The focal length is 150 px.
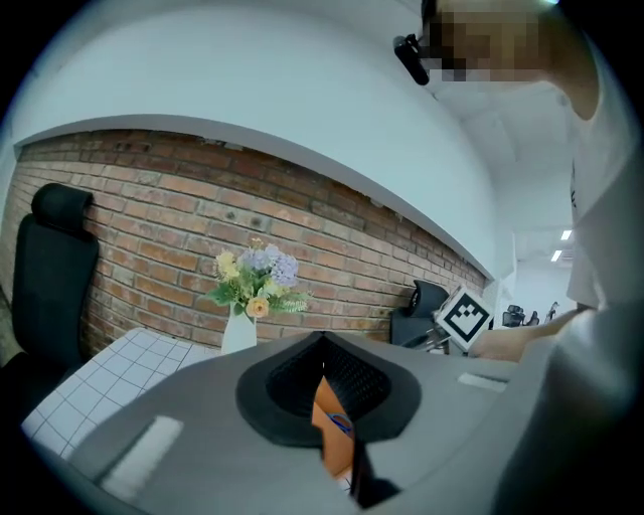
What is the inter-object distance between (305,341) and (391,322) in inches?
22.48

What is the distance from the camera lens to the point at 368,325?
627 millimetres

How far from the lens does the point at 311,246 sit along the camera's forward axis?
0.528 meters

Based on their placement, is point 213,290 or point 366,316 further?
point 366,316

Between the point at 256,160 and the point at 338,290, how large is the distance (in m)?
0.558

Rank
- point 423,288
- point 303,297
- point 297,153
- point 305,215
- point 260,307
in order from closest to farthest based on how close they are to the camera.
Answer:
1. point 260,307
2. point 303,297
3. point 297,153
4. point 305,215
5. point 423,288

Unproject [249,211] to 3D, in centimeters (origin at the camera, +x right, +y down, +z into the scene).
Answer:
(-23.1, -14.4, 45.0)

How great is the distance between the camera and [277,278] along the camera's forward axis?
0.888 ft

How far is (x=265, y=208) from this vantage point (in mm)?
468

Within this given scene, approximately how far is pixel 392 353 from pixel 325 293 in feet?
1.595

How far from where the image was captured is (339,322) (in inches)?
22.58

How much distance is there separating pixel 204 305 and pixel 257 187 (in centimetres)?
41.8

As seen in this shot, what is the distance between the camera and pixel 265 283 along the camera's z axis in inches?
10.93

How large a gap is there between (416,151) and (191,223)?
0.955 m

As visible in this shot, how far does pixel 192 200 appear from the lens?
382mm

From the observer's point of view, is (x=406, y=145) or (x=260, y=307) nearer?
(x=260, y=307)

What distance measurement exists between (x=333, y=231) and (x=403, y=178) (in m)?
0.350

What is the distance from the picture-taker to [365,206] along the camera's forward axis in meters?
0.610

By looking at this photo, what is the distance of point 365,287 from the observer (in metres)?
0.615

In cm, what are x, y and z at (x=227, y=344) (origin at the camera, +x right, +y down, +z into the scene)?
(-22.1, 20.9, 29.8)

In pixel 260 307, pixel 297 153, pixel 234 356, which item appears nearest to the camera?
pixel 234 356

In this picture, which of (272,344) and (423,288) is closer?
(272,344)

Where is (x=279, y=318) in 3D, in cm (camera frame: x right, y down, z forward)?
(-14.3, 21.2, 48.9)
